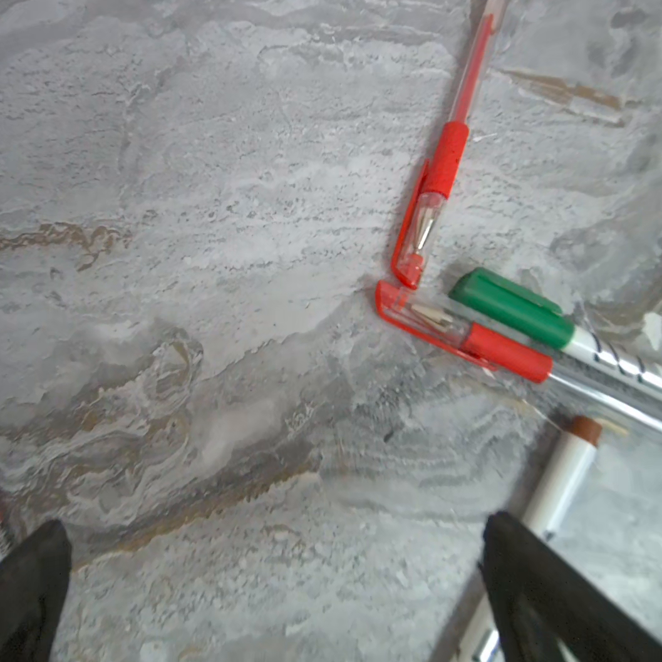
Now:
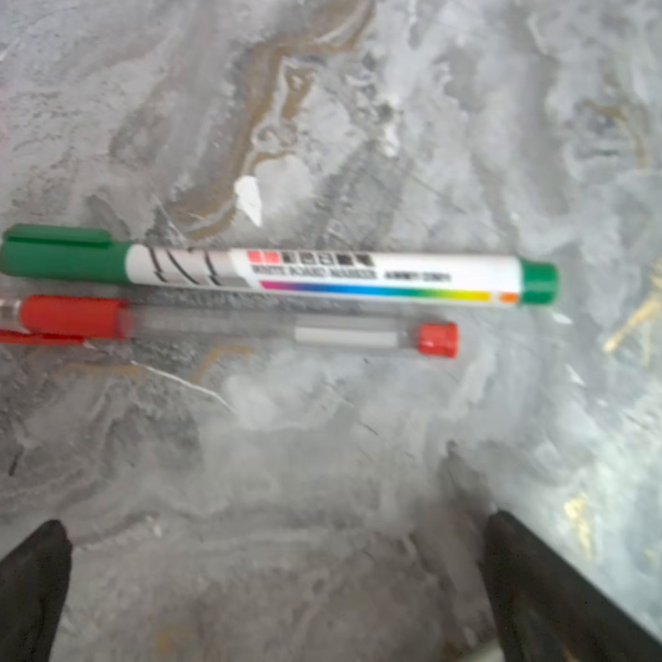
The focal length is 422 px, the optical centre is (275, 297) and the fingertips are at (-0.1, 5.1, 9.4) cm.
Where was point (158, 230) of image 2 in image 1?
[574, 318]
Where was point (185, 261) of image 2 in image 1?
[623, 357]
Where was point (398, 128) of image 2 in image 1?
out of view
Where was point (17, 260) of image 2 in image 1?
[473, 292]
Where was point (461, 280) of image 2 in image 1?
out of view
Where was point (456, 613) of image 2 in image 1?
out of view
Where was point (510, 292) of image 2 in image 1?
out of view
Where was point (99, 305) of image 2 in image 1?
[535, 356]
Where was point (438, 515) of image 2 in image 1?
out of view
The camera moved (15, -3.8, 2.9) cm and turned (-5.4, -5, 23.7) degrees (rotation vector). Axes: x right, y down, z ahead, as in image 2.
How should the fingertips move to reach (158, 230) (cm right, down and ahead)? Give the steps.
Match in image 1: (574, 318)
Lens distortion: small
With the camera's turn undone = (574, 318) rotated by (5.4, 5, -23.7) degrees = (610, 139)
Parallax in x = 610 − 158 = 452 px
Pixels from centre = 610 − 275 = 335 px
Depth = (focal length × move right − pixels from centre × move ahead) / parallax = (422 × 15 − 335 × 2.9) / 452 = (6330 − 971.5) / 452 = 5358.5 / 452 = 11.9 cm
Right of the camera = (x − centre x) × depth / focal length = (158 − 275) × 11.9 / 422 = -3.3 cm
Down from the camera = (y − centre y) × depth / focal length = (230 − 297) × 11.9 / 422 = -1.9 cm
From the fingertips = (right, down, depth) − fingertips = (-3.3, -1.9, 11.9) − (-0.1, 5.1, 9.4) = (-3.2, -7.0, 2.5) cm
Between the fingers? no
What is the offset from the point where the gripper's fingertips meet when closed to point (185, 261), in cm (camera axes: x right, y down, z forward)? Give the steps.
Match in image 1: (623, 357)
Lens distortion: small
With the camera's turn undone = (623, 357) rotated by (5.4, 5, -23.7) degrees = (678, 156)
Parallax in x = 678 − 185 = 493 px
Pixels from centre = 678 − 275 = 403 px
Depth = (focal length × move right − pixels from centre × move ahead) / parallax = (422 × 15 − 403 × 2.9) / 493 = (6330 − 1168.7) / 493 = 5161.3 / 493 = 10.5 cm
Right of the camera = (x − centre x) × depth / focal length = (185 − 275) × 10.5 / 422 = -2.2 cm
Down from the camera = (y − centre y) × depth / focal length = (261 − 297) × 10.5 / 422 = -0.9 cm
From the fingertips = (right, down, depth) − fingertips = (-2.2, -0.9, 10.5) − (-0.1, 5.1, 9.4) = (-2.1, -6.0, 1.1) cm
Between the fingers? no
